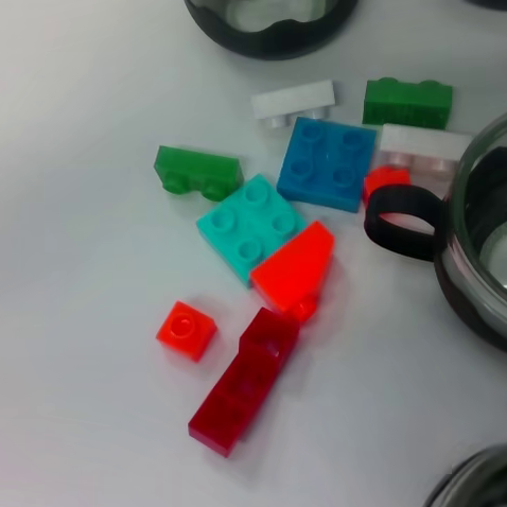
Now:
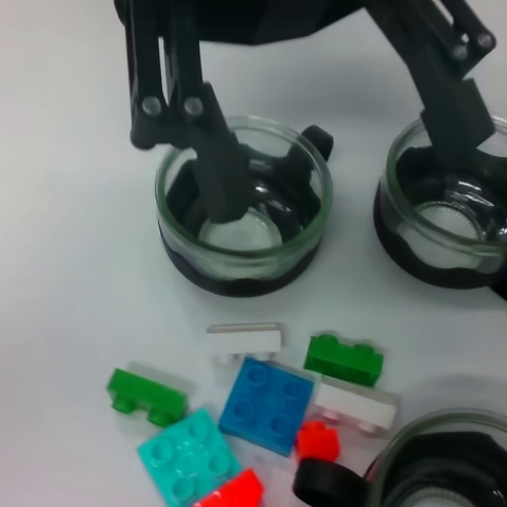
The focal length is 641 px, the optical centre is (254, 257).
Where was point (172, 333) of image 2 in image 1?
[213, 110]
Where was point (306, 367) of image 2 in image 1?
[364, 122]
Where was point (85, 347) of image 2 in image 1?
[124, 137]
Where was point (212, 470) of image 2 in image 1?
[277, 229]
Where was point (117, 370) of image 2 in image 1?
[162, 147]
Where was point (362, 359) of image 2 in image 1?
[427, 93]
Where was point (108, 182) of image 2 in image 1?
out of view
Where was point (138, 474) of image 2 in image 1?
[201, 249]
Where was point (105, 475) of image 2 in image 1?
[168, 254]
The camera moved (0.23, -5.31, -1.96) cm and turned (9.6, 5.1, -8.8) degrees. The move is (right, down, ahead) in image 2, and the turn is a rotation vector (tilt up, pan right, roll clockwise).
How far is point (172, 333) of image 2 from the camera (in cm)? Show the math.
Same point in image 1: (213, 110)
Lens distortion: small
Without the rotation = (213, 110) rotated by (-9.6, -5.1, 8.8) degrees = (172, 210)
Parallax in y = 210 - 333 = -123 px
Pixels from centre = 210 - 257 = -47 px
Depth = (focal length · move down - pixels from centre · move ahead) / parallax = (641 · (-5.31) - (-47) · (-1.96)) / (-123) = (-3403.71 - 92.12) / (-123) = -3495.83 / (-123) = 28.4 cm
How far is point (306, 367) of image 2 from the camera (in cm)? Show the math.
Same point in image 1: (364, 122)
Lens distortion: small
Without the rotation = (364, 122) rotated by (-9.6, -5.1, 8.8) degrees = (315, 245)
Parallax in y = 245 - 367 = -122 px
Pixels from centre = 245 - 257 = -12 px
Depth = (focal length · move down - pixels from centre · move ahead) / parallax = (641 · (-5.31) - (-12) · (-1.96)) / (-122) = (-3403.71 - 23.52) / (-122) = -3427.23 / (-122) = 28.1 cm
